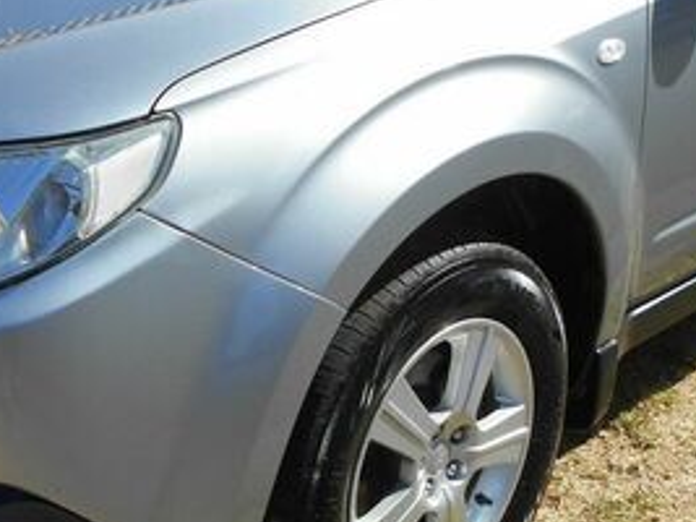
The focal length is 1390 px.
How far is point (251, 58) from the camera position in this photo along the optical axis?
2039 millimetres

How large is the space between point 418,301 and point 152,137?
564mm

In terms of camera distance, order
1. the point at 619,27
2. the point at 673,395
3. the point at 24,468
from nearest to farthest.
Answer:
1. the point at 24,468
2. the point at 619,27
3. the point at 673,395

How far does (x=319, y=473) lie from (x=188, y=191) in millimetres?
525

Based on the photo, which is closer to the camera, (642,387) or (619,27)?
(619,27)

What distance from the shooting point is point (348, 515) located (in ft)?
7.41

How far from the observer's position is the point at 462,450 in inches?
99.4

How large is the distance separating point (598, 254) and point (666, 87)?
1.19 feet

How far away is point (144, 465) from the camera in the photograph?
1940 mm

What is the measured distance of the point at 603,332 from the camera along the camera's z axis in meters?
2.85

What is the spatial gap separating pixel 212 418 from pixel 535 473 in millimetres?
950

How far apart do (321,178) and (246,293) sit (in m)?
0.21

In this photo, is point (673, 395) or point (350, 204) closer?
point (350, 204)

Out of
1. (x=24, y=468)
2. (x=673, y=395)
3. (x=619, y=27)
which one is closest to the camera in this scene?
(x=24, y=468)

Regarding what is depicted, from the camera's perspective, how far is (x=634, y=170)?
274 centimetres

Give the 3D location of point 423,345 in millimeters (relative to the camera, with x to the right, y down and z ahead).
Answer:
(124, 139, 2325)

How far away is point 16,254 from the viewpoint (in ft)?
6.02

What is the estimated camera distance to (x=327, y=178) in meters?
2.05

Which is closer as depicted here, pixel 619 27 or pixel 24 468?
pixel 24 468

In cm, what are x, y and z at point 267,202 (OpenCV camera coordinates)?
(-12, -8, 198)

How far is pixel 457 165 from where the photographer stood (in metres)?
2.26

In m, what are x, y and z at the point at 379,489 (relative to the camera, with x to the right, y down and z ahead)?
(0.05, 0.39, 2.44)

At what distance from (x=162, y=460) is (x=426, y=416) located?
60 centimetres
